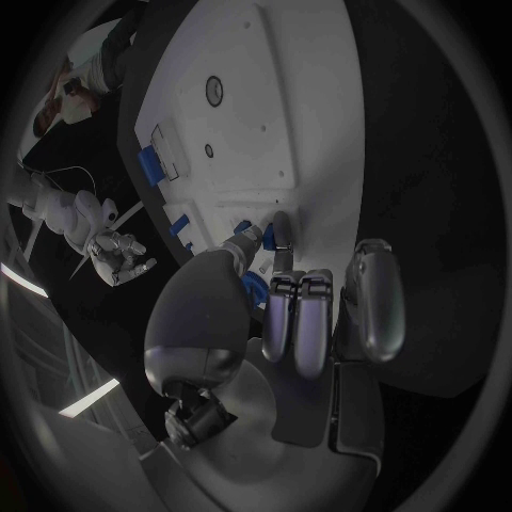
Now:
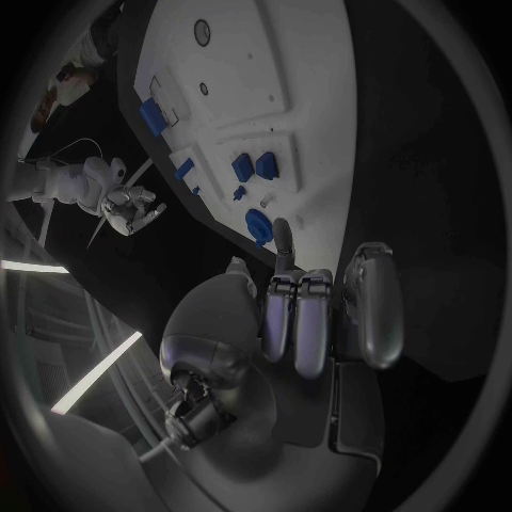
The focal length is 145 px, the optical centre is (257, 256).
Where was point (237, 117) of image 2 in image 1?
[242, 186]
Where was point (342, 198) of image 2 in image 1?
[342, 266]
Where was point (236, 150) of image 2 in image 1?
[237, 216]
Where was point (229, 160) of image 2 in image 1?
[229, 224]
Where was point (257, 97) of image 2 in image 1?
[267, 170]
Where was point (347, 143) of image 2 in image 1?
[349, 218]
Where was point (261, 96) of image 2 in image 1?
[271, 170]
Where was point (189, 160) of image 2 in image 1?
[184, 216]
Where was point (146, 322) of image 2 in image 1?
[125, 371]
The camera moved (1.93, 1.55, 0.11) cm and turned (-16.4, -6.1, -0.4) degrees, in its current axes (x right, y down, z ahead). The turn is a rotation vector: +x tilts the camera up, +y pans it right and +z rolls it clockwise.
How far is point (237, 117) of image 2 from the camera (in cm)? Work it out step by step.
Match in image 1: (242, 186)
Lens distortion: too large to triangulate
Depth by eye ≈ 11.7 cm
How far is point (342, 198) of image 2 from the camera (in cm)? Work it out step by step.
Match in image 1: (342, 266)
Lens distortion: too large to triangulate
Depth by eye ≈ 11.7 cm
